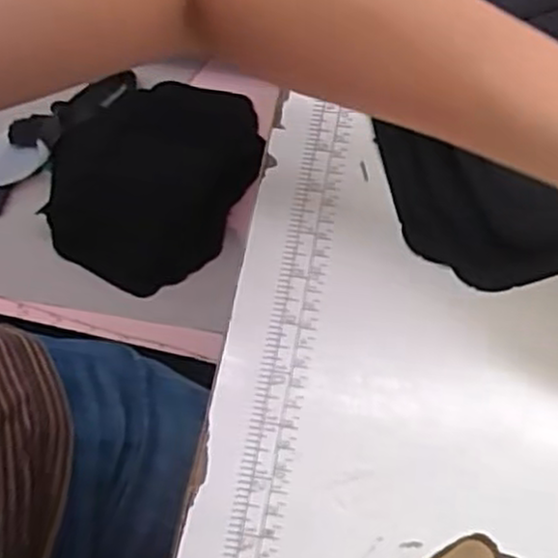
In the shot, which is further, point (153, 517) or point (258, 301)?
point (153, 517)

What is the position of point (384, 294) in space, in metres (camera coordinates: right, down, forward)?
(0.053, 0.008, 0.374)

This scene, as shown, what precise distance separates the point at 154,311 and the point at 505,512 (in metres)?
0.514

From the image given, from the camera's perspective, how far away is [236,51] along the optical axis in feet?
1.041

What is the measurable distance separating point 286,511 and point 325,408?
0.050 meters

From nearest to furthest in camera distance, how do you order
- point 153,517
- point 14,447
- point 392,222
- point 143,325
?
point 392,222 → point 14,447 → point 153,517 → point 143,325

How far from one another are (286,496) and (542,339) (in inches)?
5.67

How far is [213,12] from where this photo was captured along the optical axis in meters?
0.306

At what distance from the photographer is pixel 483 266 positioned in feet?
1.223

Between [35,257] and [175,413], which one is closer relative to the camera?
[175,413]

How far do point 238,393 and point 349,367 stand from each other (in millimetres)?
55

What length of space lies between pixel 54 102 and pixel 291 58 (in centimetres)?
61.8

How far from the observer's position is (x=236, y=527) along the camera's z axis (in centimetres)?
33.2

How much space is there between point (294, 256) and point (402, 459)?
113mm

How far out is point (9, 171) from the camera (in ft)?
2.727

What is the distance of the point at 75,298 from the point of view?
0.792 meters

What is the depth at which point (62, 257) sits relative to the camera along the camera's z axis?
79.8cm

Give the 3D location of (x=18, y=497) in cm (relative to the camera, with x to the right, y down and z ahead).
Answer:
(-15.7, 13.2, 45.3)

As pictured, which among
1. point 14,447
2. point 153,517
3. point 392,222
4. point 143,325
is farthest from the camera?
point 143,325

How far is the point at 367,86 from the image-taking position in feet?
0.984

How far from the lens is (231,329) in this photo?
1.206 feet

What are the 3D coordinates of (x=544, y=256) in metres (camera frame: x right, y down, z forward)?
(0.132, -0.011, 0.370)

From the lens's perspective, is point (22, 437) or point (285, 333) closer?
point (285, 333)
